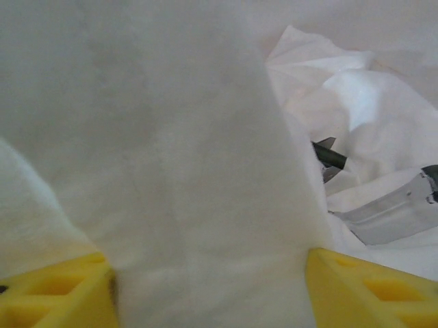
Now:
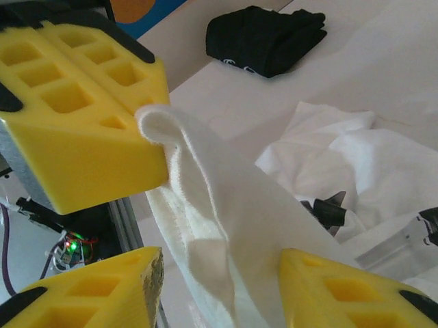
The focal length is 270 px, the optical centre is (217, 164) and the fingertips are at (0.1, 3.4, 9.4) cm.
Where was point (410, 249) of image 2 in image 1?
[411, 206]
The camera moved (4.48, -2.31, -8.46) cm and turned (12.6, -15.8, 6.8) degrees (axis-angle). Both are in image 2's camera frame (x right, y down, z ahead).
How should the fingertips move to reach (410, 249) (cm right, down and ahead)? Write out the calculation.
Same point in image 1: (411, 206)
Lens distortion: small
Corrected for the turn = (411, 206) rotated by (-12.6, 15.8, -6.8) degrees = (586, 256)
Disparity in x = 586 - 410 = 176 px
Pixels from centre = 586 - 217 = 369 px
Depth = (focal length · move right - pixels from centre · move ahead) / disparity = (270 · 4.48 - 369 · (-8.46)) / 176 = (1209.6 - (-3121.74)) / 176 = 4331.34 / 176 = 24.6 cm
Right of the camera ≈ 17.8 cm
Down from the camera ≈ 7.9 cm
Offset = (right, down, depth) - fingertips = (17.8, 7.9, 24.6) - (0.1, 3.4, 9.4) = (17.7, 4.5, 15.2) cm
Between the fingers? no
